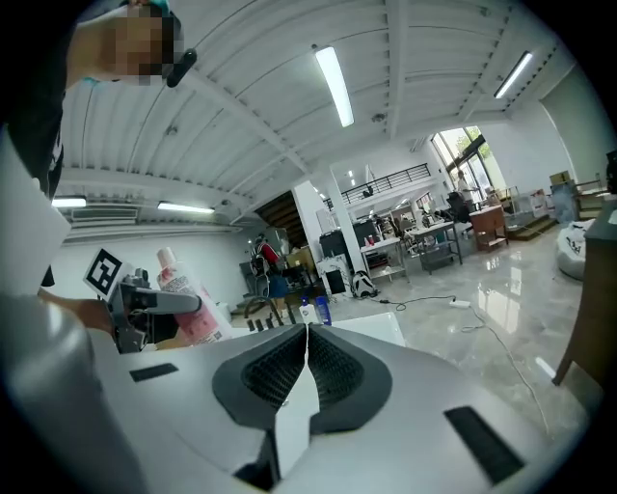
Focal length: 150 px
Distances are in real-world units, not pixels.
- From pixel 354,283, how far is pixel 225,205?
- 2.88 m
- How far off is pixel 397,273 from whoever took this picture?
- 2.85 m
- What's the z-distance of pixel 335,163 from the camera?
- 2.74 m
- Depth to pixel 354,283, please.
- 2.43 m
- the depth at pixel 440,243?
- 2.29 m
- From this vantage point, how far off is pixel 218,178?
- 2.31 m
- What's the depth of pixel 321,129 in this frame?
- 2.00 m
